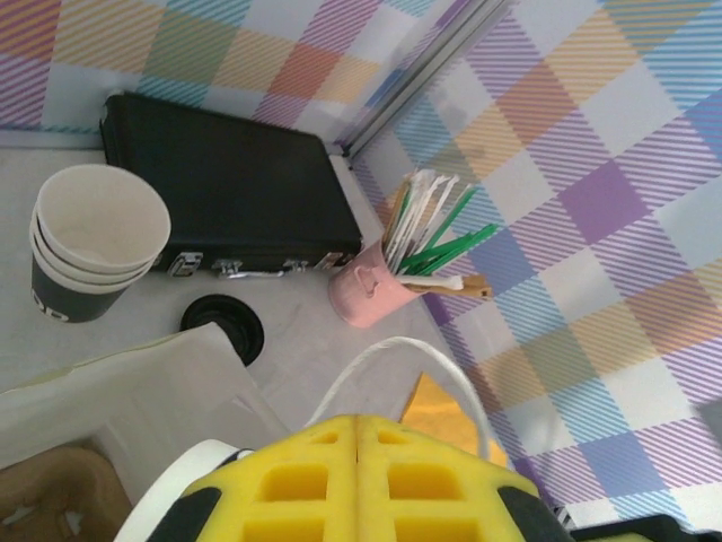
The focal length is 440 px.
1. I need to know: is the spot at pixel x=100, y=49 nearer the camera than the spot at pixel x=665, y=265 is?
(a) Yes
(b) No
(a)
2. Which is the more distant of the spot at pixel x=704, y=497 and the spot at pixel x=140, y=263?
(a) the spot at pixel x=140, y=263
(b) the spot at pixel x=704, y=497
(b)
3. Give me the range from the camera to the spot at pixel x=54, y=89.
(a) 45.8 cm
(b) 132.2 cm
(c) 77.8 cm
(a)
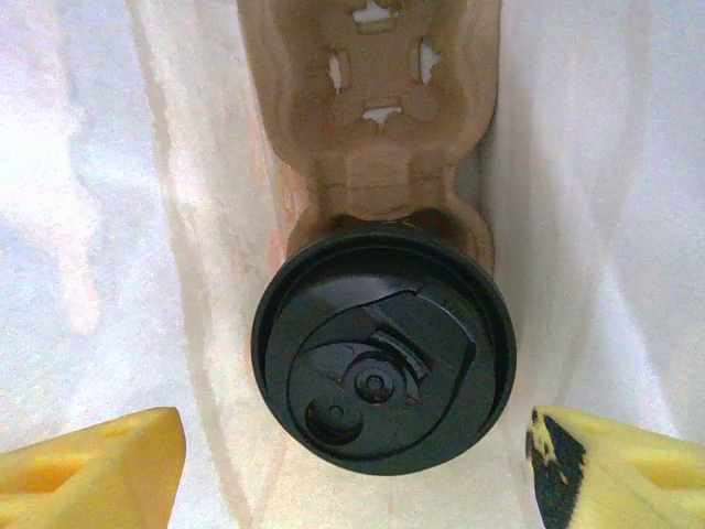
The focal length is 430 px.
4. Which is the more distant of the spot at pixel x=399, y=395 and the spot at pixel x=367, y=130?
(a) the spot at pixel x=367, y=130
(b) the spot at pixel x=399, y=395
(a)
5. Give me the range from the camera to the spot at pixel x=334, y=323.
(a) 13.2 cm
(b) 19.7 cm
(a)
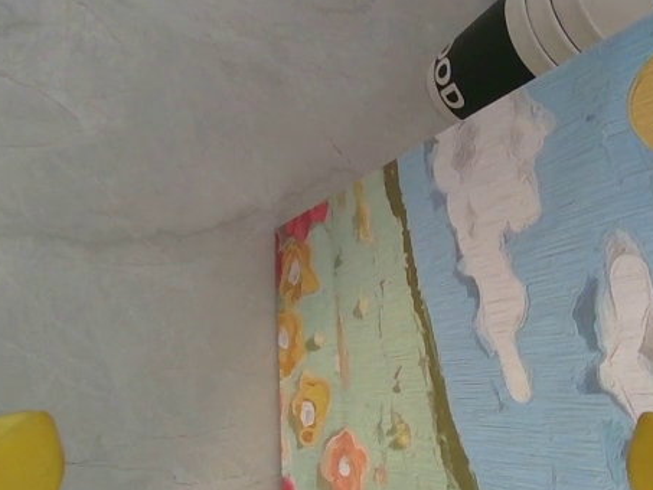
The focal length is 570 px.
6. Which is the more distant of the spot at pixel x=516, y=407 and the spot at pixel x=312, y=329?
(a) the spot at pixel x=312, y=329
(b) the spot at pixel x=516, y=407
(a)
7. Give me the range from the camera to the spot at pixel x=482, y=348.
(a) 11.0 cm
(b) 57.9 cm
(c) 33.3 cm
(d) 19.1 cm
(d)
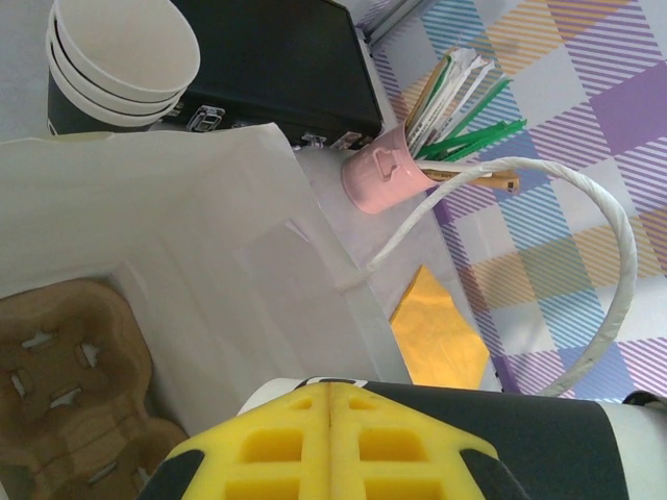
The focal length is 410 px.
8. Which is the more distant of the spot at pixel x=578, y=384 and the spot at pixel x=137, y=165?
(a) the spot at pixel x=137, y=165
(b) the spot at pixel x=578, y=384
(b)
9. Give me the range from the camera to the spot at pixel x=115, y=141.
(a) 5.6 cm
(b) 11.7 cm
(b)
